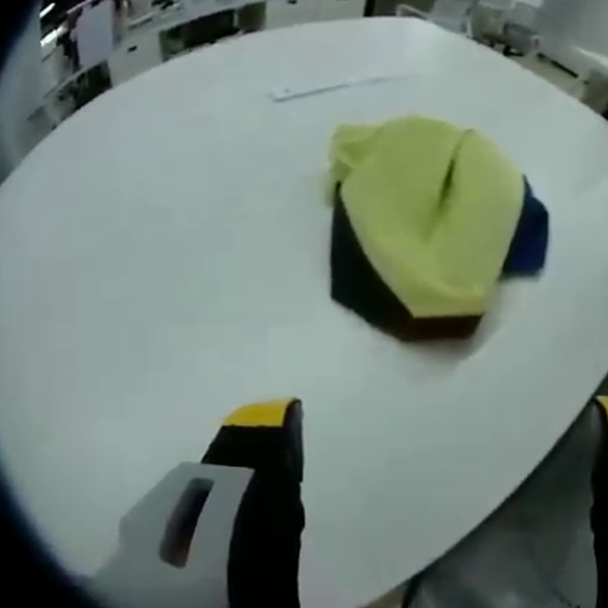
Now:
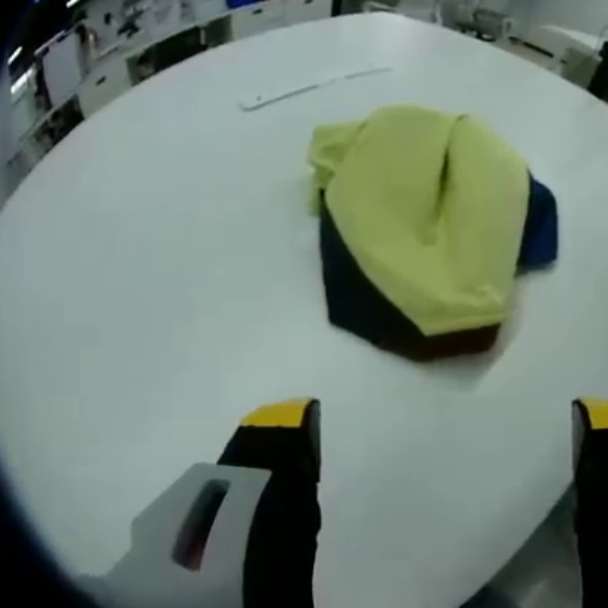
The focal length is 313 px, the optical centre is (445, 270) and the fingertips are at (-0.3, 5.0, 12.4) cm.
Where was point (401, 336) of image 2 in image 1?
[392, 316]
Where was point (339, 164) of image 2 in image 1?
[356, 162]
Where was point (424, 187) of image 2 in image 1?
[429, 191]
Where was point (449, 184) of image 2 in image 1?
[451, 191]
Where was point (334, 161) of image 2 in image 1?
[352, 158]
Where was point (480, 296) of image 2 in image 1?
[466, 290]
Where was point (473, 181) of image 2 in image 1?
[472, 191]
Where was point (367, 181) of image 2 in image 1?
[379, 180]
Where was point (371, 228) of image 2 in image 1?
[378, 222]
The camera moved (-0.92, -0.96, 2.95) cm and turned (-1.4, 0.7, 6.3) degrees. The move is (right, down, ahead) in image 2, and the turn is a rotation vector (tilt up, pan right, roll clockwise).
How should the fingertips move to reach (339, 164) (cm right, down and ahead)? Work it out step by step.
In image 1: (356, 162)
Lens distortion: too large to triangulate
Estimated depth ≈ 22.9 cm
Right of the camera ≈ -8.4 cm
Down from the camera ≈ -8.5 cm
From the fingertips = (right, down, depth) - fingertips = (-8.4, -8.5, 22.9) - (-0.3, 5.0, 12.4) = (-8.1, -13.5, 10.5) cm
Between the fingers? no
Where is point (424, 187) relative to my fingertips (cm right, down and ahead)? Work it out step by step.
In image 1: (429, 191)
Lens distortion: small
Corrected for the turn = (429, 191) rotated by (1.4, -0.7, -6.3) degrees = (416, 185)
Parallax in x = 416 - 424 = -8 px, too small to triangulate
Estimated depth ≈ 22.3 cm
Right of the camera ≈ -1.5 cm
Down from the camera ≈ -6.1 cm
From the fingertips = (right, down, depth) - fingertips = (-1.5, -6.1, 22.3) - (-0.3, 5.0, 12.4) = (-1.2, -11.1, 9.9) cm
Between the fingers? no
